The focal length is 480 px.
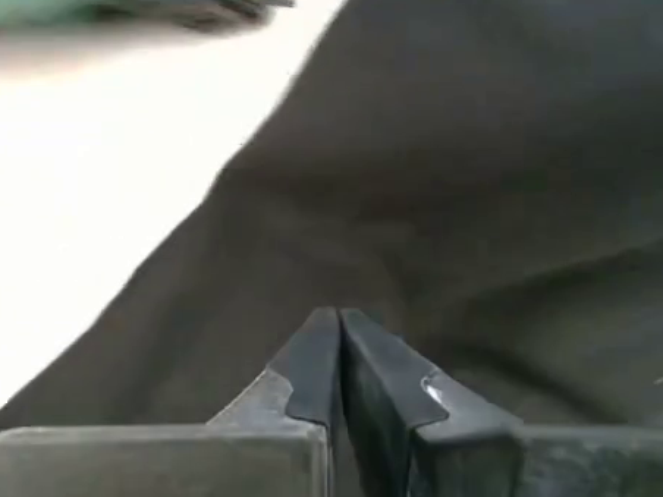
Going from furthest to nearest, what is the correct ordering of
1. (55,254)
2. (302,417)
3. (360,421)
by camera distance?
(55,254)
(360,421)
(302,417)

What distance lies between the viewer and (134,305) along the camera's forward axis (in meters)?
0.210

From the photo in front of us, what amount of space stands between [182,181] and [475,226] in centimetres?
15.4

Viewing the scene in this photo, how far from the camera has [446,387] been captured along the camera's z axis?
0.228ft

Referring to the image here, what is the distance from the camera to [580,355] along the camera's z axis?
248 millimetres

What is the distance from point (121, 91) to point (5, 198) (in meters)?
0.081

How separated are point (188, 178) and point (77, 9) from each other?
12.1 centimetres

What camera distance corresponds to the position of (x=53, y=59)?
0.801 feet

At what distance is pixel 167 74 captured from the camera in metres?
0.257

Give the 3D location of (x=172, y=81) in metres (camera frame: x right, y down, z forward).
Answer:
(-0.088, -0.093, 0.256)

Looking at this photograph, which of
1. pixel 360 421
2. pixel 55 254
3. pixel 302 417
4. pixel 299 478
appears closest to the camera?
pixel 299 478

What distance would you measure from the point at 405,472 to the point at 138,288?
180mm

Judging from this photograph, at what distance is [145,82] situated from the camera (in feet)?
0.828

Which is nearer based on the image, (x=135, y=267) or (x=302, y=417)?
(x=302, y=417)

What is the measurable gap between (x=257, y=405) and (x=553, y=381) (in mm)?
221

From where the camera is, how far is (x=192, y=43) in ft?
0.878

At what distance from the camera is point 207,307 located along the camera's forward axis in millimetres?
218

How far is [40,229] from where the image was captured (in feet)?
0.697

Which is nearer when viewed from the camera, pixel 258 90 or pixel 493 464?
pixel 493 464

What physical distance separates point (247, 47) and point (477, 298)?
19.1 cm

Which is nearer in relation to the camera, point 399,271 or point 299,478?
point 299,478

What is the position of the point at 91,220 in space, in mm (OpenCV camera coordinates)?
(-116, -13, 220)

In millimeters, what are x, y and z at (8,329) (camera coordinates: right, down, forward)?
(-141, 35, 195)
